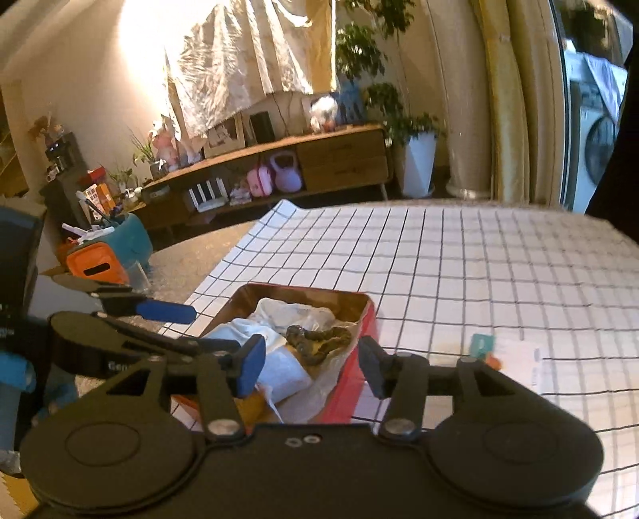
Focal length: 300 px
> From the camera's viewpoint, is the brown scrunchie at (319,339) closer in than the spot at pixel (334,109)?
Yes
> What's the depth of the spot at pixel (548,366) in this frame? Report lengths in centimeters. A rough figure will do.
About 25 cm
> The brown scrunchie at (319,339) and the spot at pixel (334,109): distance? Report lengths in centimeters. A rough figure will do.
About 157 cm
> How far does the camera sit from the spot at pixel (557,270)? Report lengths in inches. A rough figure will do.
About 14 in
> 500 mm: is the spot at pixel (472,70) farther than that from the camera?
Yes
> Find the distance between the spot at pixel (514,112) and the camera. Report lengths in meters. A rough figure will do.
About 1.05 m
